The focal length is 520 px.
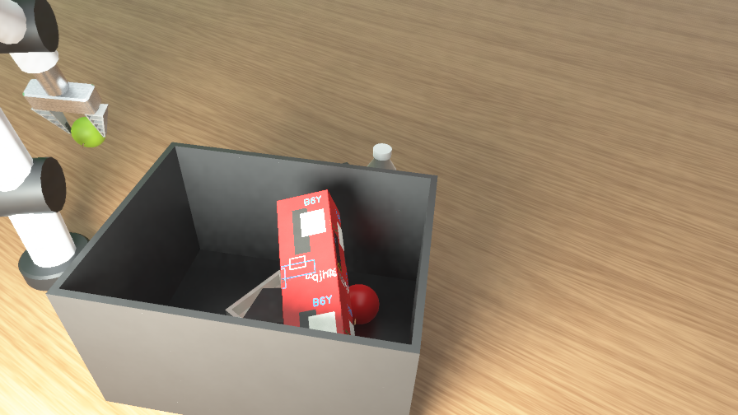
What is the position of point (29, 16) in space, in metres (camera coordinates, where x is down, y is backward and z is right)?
(-0.284, -0.764, -0.503)

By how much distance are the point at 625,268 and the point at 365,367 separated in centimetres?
59.6

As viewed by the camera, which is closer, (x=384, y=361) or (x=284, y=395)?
(x=384, y=361)

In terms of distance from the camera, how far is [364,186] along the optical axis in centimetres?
76.0

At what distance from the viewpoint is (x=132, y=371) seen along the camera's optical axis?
62.8 cm

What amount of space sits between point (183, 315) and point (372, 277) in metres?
0.393

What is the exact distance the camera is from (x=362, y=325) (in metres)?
0.798

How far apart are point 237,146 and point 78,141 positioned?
1.024 ft

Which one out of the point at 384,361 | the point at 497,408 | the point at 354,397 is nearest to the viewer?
the point at 384,361

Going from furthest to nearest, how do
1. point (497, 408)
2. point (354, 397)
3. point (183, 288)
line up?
1. point (183, 288)
2. point (497, 408)
3. point (354, 397)

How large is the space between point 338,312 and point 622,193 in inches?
30.15

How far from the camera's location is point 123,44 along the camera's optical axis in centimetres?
155.2

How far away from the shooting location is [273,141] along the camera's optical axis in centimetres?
118.3

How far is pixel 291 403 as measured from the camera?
616 millimetres

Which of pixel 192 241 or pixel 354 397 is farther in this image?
pixel 192 241

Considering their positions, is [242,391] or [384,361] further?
[242,391]

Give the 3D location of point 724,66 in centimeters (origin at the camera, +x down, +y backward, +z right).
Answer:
(-43.6, -159.5, 109.8)

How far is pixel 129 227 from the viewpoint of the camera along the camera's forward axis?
0.677m

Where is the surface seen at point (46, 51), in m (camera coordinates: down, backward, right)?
(-0.244, -0.806, -0.503)

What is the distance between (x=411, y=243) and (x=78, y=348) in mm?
473

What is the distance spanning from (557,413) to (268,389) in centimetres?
39.3

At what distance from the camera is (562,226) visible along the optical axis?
0.997 meters

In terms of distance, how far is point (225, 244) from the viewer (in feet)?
2.923
